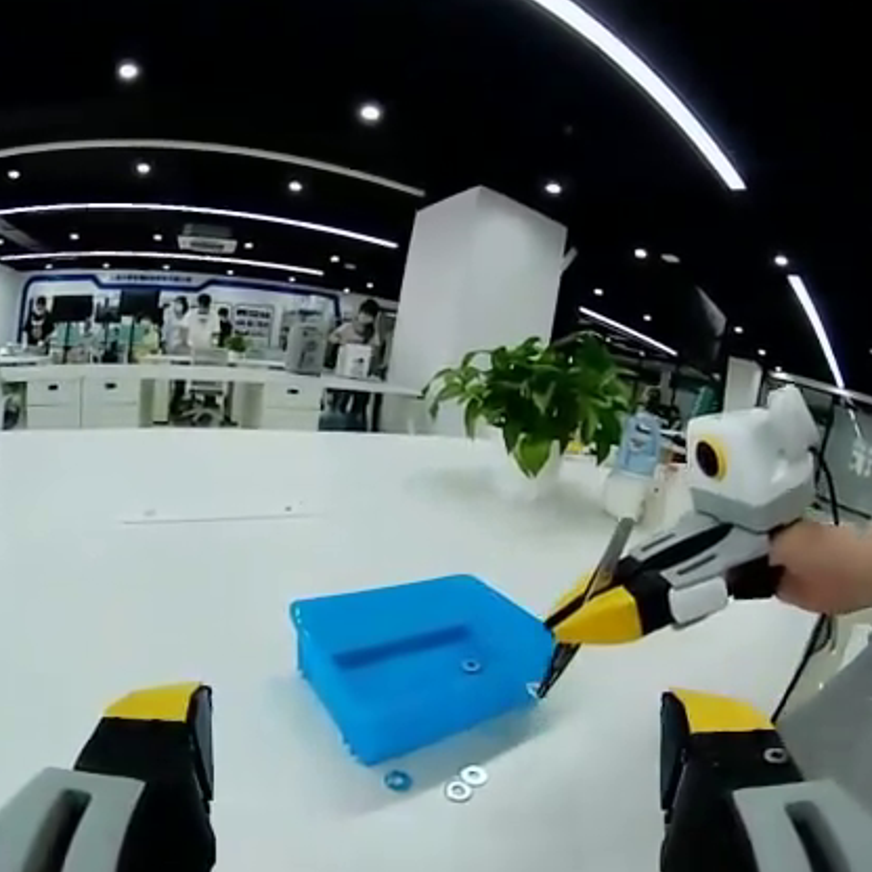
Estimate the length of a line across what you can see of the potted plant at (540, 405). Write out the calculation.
Physical size ~ 32.4 cm
Endpoints: (464, 422), (630, 386)
Size in the image = sqrt((630 - 464)**2 + (422 - 386)**2) = 170 px
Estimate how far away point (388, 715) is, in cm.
20.8
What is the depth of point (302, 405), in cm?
264.7
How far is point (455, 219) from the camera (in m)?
2.897
